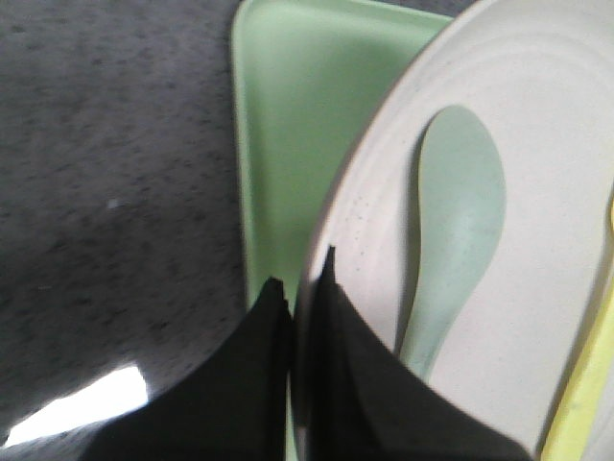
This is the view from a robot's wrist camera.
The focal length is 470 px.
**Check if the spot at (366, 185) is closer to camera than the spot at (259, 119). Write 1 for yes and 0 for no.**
1

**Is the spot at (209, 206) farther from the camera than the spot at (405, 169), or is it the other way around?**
When the spot at (209, 206) and the spot at (405, 169) are compared by camera distance, the farther is the spot at (209, 206).

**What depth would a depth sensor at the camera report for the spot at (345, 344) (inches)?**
Judging by eye, the spot at (345, 344) is 3.4 in from the camera.

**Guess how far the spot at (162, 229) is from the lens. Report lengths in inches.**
The range from the camera to the spot at (162, 229) is 8.3 in.

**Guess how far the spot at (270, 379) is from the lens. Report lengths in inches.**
The range from the camera to the spot at (270, 379) is 3.1 in.

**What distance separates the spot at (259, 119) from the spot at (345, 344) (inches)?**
Taking depth into account, the spot at (259, 119) and the spot at (345, 344) are 6.8 in apart.

